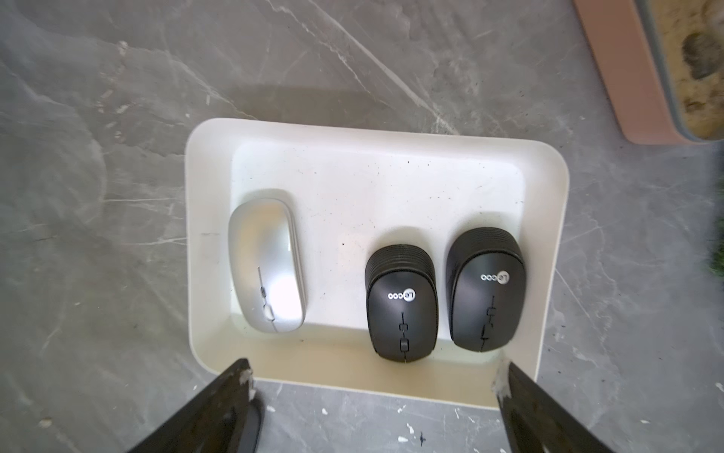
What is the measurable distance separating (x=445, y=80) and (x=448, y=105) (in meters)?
0.019

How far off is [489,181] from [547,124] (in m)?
0.061

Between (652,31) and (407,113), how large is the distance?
0.157 metres

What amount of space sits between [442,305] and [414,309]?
42 millimetres

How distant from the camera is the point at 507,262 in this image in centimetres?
19.0

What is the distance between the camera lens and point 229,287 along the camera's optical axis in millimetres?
239

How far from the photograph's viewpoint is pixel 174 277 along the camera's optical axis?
0.798ft

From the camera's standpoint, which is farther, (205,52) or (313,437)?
(313,437)

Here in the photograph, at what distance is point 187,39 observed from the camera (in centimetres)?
21.4

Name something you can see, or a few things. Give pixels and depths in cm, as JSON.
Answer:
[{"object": "pink tray", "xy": [611, 78], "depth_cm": 18.8}, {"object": "silver mouse", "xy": [268, 266], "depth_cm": 21.6}, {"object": "box", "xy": [207, 235], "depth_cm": 22.2}]

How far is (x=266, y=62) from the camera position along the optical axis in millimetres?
212

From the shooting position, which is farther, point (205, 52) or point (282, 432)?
point (282, 432)

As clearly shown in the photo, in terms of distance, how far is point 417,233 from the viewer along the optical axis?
221mm

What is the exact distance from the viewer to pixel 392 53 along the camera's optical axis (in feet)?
0.675

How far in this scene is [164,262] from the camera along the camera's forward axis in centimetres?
24.2

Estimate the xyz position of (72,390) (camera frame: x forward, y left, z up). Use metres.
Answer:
(0.267, 0.308, -0.161)

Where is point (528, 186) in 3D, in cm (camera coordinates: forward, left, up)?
(20.6, -13.3, 3.1)
